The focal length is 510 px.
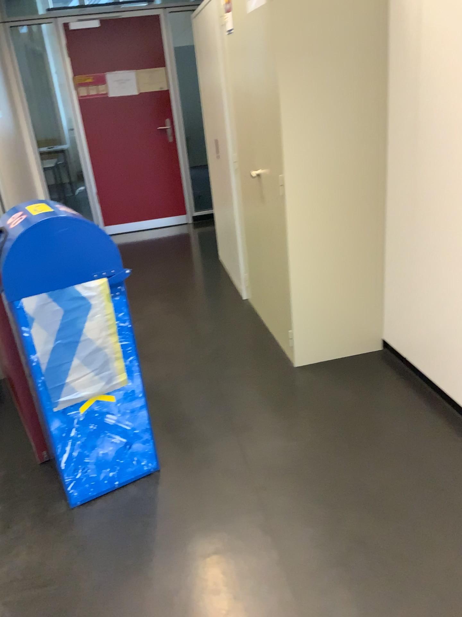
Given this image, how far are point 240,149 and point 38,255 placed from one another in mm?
1766

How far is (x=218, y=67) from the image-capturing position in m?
3.20

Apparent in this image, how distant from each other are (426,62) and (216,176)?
213 cm

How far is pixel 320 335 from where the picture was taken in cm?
269

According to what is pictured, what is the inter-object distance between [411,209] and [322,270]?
508 mm

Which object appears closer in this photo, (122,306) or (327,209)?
(122,306)

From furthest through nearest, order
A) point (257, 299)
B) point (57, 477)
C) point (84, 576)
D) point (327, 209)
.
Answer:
point (257, 299) → point (327, 209) → point (57, 477) → point (84, 576)

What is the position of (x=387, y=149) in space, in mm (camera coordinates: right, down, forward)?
(731, -705, 2377)

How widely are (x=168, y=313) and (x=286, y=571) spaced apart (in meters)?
2.14

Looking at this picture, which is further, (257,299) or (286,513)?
(257,299)

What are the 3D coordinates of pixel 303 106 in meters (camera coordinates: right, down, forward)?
(0.32, -0.85, 2.23)

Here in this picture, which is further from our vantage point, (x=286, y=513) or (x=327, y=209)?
(x=327, y=209)

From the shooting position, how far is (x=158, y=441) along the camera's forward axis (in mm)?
2250

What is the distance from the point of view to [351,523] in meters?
1.73

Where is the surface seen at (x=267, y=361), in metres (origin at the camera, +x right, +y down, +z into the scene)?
(0.20, 0.33, 2.80)

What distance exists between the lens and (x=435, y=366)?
226 cm

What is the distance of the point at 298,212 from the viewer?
2.40 meters

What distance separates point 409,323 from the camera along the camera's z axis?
2.46m

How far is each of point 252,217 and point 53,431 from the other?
1772 millimetres

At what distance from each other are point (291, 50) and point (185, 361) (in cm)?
164

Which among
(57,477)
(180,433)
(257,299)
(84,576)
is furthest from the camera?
(257,299)

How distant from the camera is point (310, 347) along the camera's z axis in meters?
2.69

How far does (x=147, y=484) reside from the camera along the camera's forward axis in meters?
2.01
